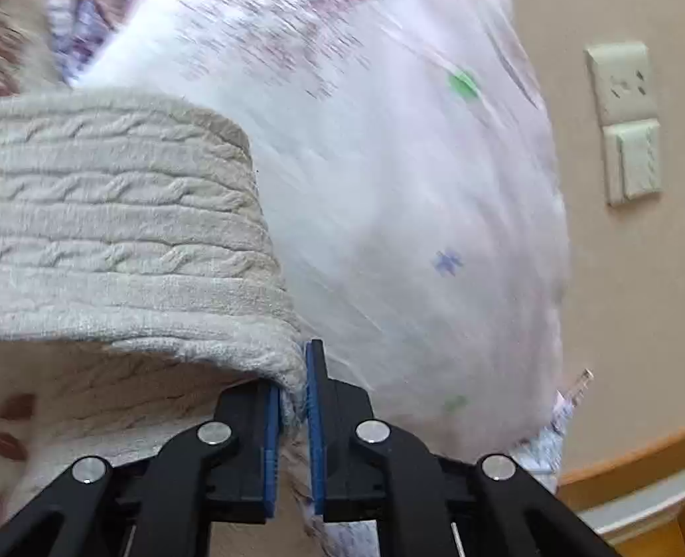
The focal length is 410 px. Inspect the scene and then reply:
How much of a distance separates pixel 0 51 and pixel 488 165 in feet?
1.063

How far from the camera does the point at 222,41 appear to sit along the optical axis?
0.207 m

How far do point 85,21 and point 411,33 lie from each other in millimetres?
233

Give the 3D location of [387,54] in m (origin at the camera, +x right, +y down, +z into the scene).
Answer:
(0.033, -0.142, 0.232)

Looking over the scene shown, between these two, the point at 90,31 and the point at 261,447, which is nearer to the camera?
the point at 261,447

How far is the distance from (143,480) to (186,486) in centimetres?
1.1

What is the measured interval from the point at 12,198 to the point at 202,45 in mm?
182

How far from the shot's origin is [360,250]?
0.815ft

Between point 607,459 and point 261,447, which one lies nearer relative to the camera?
point 261,447

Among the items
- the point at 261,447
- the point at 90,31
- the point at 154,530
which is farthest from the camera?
the point at 90,31

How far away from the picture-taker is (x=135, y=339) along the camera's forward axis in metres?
0.075

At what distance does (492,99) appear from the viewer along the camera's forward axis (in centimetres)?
25.3

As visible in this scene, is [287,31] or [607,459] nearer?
[287,31]

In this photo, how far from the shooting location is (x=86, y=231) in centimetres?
7.9

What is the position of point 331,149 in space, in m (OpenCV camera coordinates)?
(-0.006, -0.076, 0.233)

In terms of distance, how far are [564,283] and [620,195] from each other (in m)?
0.194

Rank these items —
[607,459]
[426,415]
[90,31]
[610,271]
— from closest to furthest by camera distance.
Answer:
[90,31], [426,415], [610,271], [607,459]

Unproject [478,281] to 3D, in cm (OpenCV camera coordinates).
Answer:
(9.4, 0.3, 27.2)

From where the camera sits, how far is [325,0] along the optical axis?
21.8cm

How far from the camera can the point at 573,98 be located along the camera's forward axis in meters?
0.346

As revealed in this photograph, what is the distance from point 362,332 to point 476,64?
201 millimetres

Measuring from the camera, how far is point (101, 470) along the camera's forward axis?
0.062m

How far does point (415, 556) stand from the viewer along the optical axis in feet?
0.168
